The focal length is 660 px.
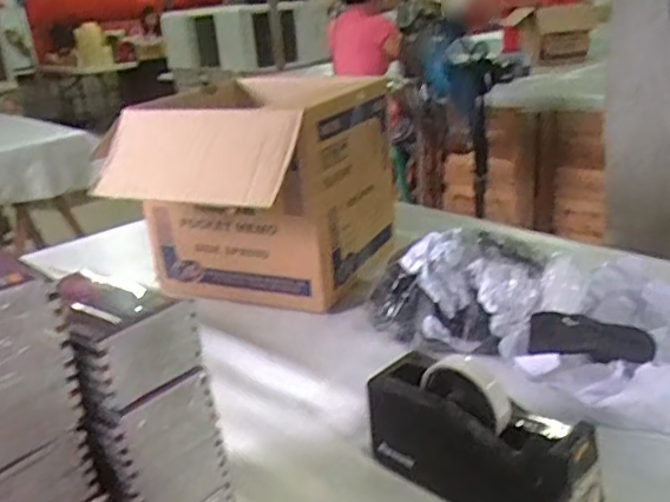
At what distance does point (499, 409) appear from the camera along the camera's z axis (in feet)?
1.839

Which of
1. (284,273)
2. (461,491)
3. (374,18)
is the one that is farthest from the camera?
(374,18)

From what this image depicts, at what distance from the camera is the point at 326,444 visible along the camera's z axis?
2.199ft

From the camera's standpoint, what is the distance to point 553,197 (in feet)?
7.836

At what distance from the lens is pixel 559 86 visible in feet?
8.508

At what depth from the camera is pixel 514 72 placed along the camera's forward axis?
2646mm

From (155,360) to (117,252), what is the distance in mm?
674

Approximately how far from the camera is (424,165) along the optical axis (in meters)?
2.648

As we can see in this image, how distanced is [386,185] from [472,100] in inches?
40.64

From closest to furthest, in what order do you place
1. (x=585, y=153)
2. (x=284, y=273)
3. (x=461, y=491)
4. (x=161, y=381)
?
(x=161, y=381) < (x=461, y=491) < (x=284, y=273) < (x=585, y=153)

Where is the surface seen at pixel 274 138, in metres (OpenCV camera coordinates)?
(-0.075, -0.139, 0.812)

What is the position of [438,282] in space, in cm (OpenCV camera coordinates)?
(12.1, 3.7, 76.6)

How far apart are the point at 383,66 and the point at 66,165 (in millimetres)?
1245

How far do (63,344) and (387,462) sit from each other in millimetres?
331

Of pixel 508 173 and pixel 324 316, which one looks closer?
pixel 324 316

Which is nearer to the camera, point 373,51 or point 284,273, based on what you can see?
point 284,273

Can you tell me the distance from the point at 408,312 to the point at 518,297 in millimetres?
129

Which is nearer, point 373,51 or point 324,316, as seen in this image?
point 324,316

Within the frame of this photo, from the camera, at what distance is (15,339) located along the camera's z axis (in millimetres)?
401

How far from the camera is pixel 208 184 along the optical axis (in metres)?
0.828

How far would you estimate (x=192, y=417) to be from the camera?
1.684ft

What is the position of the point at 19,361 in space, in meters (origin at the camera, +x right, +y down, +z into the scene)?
(-0.195, 0.068, 0.406)

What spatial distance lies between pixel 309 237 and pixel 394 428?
348 millimetres
